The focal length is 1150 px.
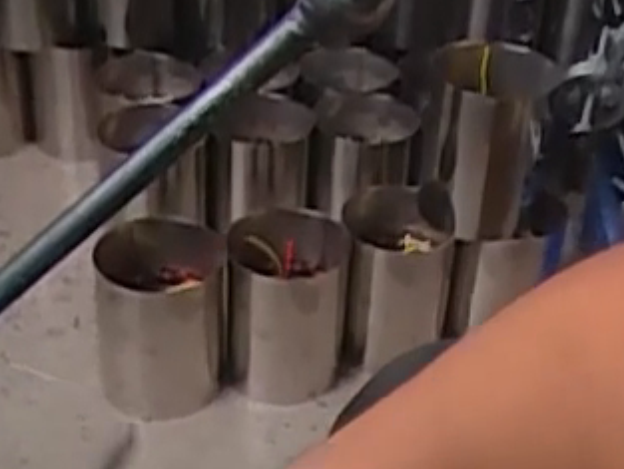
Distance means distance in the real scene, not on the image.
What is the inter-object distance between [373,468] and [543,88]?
2.745ft

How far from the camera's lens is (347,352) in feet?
3.932

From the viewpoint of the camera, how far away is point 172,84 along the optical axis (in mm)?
1400

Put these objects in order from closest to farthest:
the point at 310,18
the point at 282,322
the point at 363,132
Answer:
1. the point at 310,18
2. the point at 282,322
3. the point at 363,132

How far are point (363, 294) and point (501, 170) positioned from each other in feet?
0.625

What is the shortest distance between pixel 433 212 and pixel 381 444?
0.885 metres

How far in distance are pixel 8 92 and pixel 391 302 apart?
2.004 feet

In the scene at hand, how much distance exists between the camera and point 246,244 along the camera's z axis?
116.3cm

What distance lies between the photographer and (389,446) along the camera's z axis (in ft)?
1.161

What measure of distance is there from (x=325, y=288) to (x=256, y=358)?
0.103m

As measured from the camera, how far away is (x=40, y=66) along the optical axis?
1.457 metres

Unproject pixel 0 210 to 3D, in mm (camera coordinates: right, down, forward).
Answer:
(-367, -28, 1399)

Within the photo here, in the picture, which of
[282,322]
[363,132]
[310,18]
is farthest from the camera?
[363,132]

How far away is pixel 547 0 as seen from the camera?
54.18 inches

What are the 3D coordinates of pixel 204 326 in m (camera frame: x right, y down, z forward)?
(-0.101, 0.087, 1.101)

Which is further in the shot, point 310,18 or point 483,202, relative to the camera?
point 483,202

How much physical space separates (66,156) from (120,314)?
1.675 feet

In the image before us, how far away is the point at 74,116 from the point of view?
150.2cm

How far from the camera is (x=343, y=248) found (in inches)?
45.02

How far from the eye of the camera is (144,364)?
3.643 feet

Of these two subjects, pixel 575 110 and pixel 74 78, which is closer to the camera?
pixel 575 110

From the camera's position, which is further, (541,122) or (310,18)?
(541,122)

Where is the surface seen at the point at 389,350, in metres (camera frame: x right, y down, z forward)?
(0.082, 0.122, 1.212)
